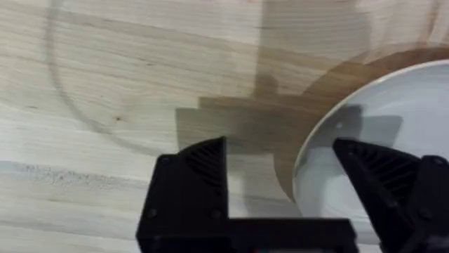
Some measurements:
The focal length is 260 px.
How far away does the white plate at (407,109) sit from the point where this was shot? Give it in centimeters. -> 19.4
